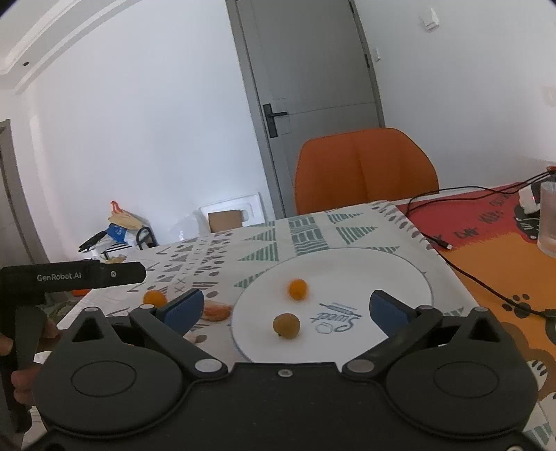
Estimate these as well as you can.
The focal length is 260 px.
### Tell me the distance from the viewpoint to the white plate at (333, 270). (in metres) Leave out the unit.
0.33

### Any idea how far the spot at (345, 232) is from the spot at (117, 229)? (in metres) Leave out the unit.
1.88

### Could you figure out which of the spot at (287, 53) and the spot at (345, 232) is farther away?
spot at (287, 53)

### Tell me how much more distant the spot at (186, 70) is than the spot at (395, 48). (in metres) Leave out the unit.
0.45

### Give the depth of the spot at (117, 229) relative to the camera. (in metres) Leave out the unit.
1.74

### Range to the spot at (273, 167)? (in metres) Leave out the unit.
1.76

